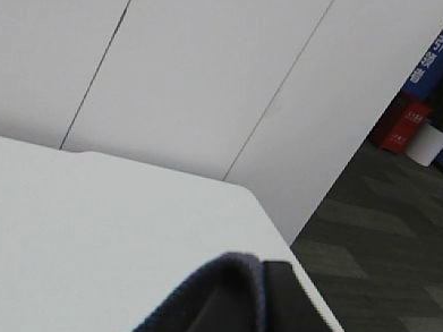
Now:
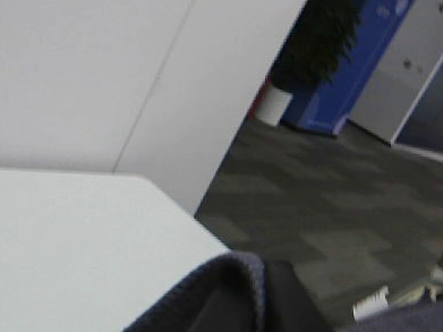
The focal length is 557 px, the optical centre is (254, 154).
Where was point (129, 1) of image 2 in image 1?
[254, 36]
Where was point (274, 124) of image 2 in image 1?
[426, 164]
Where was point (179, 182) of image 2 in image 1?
[285, 201]
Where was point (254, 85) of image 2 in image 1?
[369, 122]
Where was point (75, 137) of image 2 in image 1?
[195, 145]
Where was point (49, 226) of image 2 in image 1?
[152, 212]
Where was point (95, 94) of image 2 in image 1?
[216, 111]
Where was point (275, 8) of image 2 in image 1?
[398, 53]
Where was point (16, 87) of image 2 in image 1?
[152, 97]
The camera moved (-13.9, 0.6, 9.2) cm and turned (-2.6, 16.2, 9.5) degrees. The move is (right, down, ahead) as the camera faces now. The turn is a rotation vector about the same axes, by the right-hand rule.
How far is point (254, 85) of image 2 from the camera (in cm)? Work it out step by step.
In image 1: (369, 122)
Lens distortion: small
Without the rotation = (369, 122) rotated by (2.6, -16.2, -9.5) degrees = (202, 92)
Shift in x = 202 - 254 = -52 px
Pixels from centre = 202 - 254 = -52 px
Depth = (focal length * move right - pixels from centre * move ahead) / shift = (557 * (-13.9) - (-52) * 9.2) / (-52) = (-7742.3 - (-478.4)) / (-52) = -7263.9 / (-52) = 139.7 cm
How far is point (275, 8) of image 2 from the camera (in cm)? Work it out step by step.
In image 1: (398, 53)
Lens distortion: small
Without the rotation = (398, 53) rotated by (2.6, -16.2, -9.5) degrees = (218, 21)
Shift in x = 218 - 275 = -57 px
Pixels from centre = 218 - 254 = -36 px
Depth = (focal length * move right - pixels from centre * move ahead) / shift = (557 * (-13.9) - (-36) * 9.2) / (-57) = (-7742.3 - (-331.2)) / (-57) = -7411.1 / (-57) = 130.0 cm
